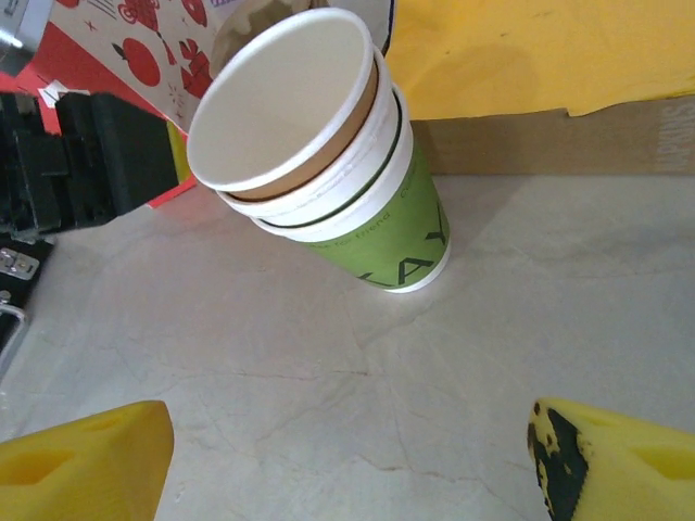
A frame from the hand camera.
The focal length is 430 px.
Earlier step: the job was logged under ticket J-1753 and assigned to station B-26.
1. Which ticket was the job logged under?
Ticket J-1753
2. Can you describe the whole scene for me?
A stack of nested paper cups, the outermost one green with dark lettering, stands on a pale, marble-like surface. Behind it are a red-and-white item printed with fruit drawings, a yellow-orange sheet and a strip of brown cardboard, with some black equipment off to the left. Two yellow gripper fingers reach in from the bottom corners, the right one marked with a dark worn patch.
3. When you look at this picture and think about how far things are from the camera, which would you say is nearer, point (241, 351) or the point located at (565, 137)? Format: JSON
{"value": "point located at (565, 137)"}
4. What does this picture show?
It shows a robot gripper's yellow fingers in front of a stack of paper cups on a light grey surface, with packaging and black equipment behind.
